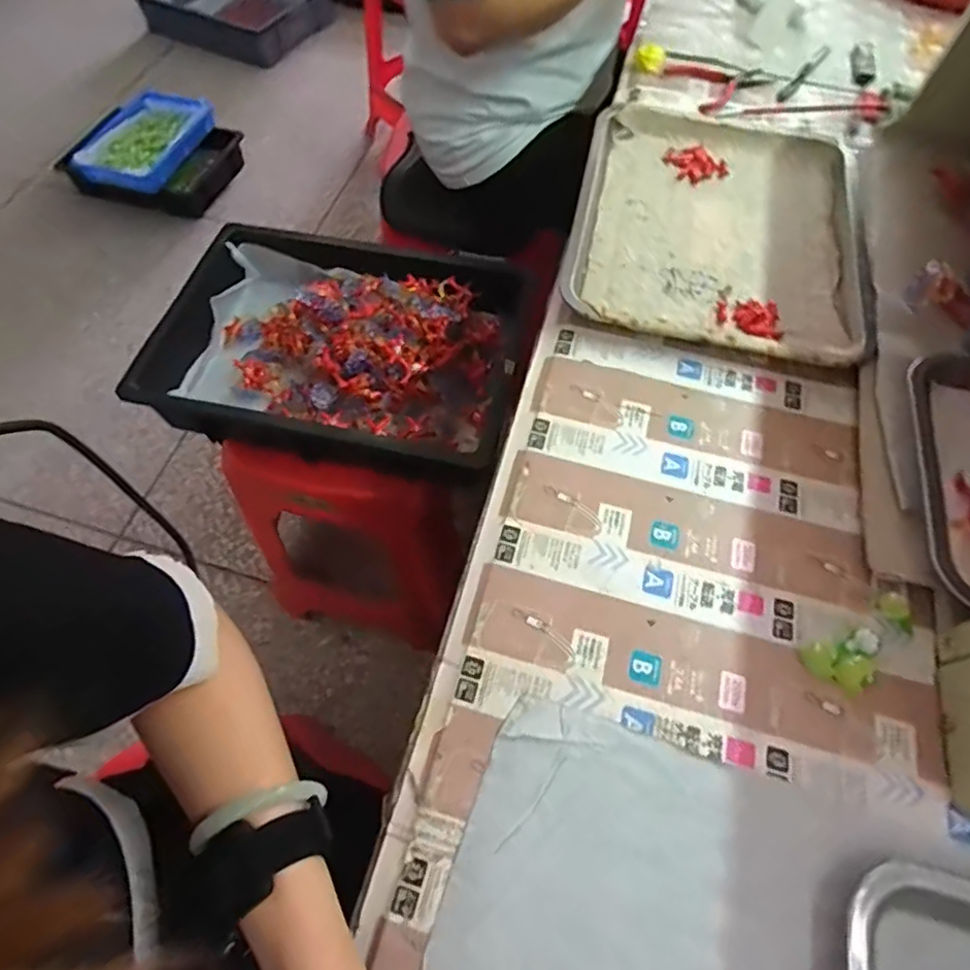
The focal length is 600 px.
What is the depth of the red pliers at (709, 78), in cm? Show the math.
Edges: (660, 74), (756, 86)
Real size across the view ≈ 11.0 cm
Apparent size = sqrt((756 - 660)^2 + (86 - 74)^2) = 97 px
Depth = focal length * real size / apparent size = 600 * 11.0 / 97 = 68.0 cm
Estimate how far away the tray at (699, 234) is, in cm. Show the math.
Edges: (563, 258), (872, 316)
Real size across the view ≈ 29.6 cm
Apparent size = sqrt((872 - 563)^2 + (316 - 258)^2) = 314 px
Depth = focal length * real size / apparent size = 600 * 29.6 / 314 = 56.6 cm
